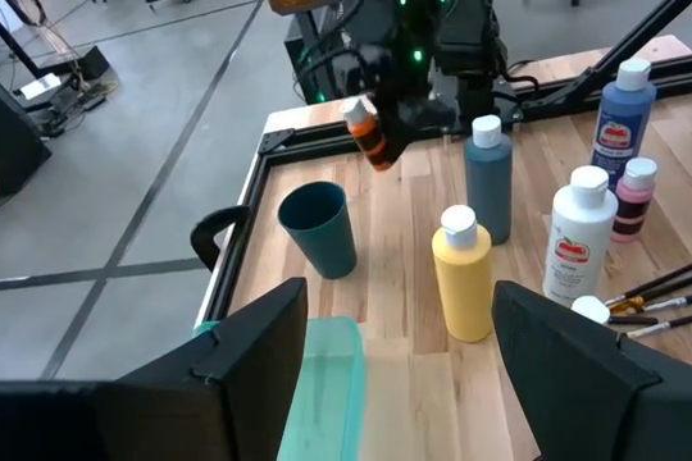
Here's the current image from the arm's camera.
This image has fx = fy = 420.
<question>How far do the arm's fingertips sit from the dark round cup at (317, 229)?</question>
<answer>I estimate 14in.</answer>
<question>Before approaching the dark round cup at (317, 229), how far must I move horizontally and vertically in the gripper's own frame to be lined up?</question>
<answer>It's 3in to the left and 4in down.</answer>
